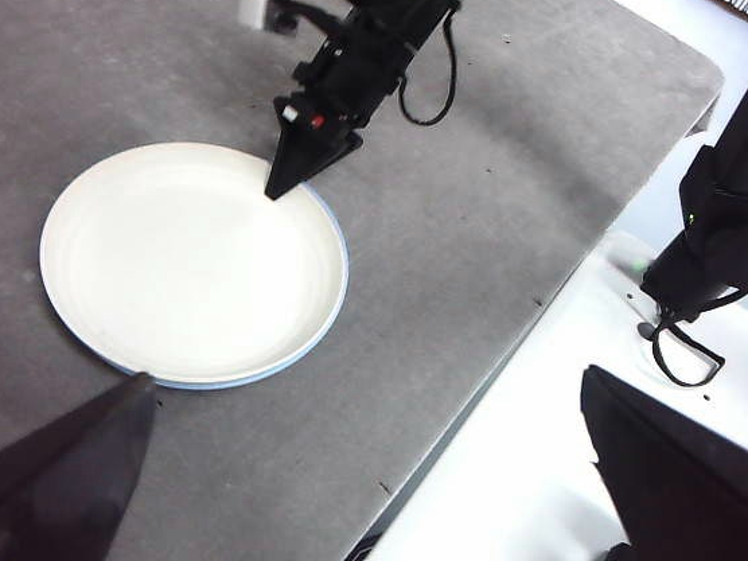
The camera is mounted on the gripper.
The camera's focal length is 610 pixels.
- how wide would u say the white plate is
- 22.1 centimeters.
